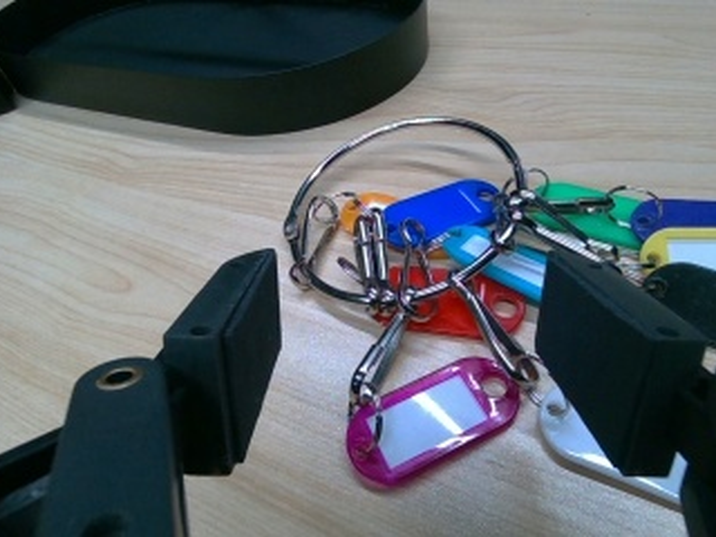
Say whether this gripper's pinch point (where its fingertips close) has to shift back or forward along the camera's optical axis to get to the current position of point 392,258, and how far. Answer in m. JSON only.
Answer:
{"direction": "forward", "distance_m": 0.051}

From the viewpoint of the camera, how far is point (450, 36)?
0.905 feet

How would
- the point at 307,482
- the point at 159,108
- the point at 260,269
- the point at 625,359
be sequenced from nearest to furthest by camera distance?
the point at 625,359
the point at 260,269
the point at 307,482
the point at 159,108

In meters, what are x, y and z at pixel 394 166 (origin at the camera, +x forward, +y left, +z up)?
(0.203, -0.016, 0.042)

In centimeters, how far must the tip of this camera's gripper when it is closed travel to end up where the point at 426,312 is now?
3.3

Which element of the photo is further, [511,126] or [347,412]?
[511,126]

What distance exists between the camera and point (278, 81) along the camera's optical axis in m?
0.21

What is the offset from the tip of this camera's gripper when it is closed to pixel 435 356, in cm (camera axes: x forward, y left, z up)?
(2.8, -1.1, -1.9)

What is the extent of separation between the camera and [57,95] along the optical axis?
0.923ft

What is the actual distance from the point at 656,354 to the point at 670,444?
0.01 m

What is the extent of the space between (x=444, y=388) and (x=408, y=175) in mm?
98

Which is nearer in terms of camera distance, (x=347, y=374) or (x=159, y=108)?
(x=347, y=374)

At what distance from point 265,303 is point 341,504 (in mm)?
59

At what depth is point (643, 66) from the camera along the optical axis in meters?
0.23

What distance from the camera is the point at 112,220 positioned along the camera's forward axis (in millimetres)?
207

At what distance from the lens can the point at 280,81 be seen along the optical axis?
212 millimetres

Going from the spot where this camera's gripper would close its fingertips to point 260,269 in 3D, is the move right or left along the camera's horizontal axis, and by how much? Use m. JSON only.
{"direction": "left", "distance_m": 0.030}

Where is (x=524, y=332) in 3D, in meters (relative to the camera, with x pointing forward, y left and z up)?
(0.141, -0.049, -0.019)

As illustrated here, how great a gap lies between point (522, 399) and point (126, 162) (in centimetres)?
20.8

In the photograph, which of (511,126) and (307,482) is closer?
(307,482)

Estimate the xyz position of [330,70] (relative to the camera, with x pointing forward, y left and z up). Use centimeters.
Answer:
(21.2, 1.2, 8.7)

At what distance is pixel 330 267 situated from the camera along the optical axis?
0.557ft

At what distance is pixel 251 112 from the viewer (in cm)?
22.5

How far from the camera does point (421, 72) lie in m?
0.25

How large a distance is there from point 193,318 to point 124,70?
0.21 meters

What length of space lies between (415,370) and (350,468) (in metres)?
0.03

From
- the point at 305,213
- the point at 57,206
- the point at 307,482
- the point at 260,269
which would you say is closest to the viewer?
the point at 260,269
